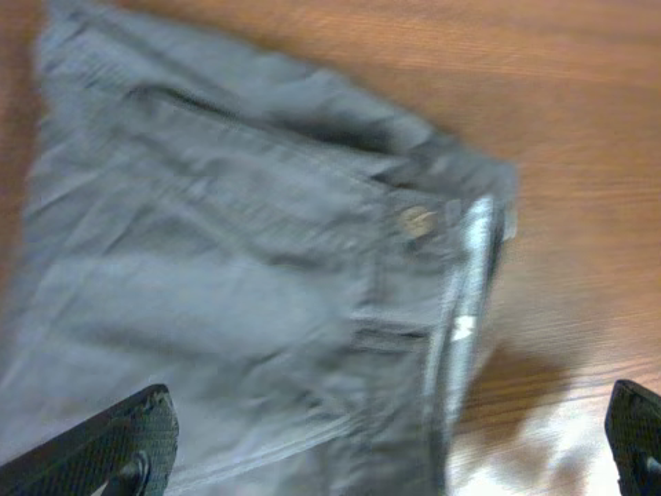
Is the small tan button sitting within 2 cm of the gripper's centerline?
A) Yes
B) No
B) No
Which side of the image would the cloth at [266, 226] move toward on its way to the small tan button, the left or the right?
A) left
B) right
B) right
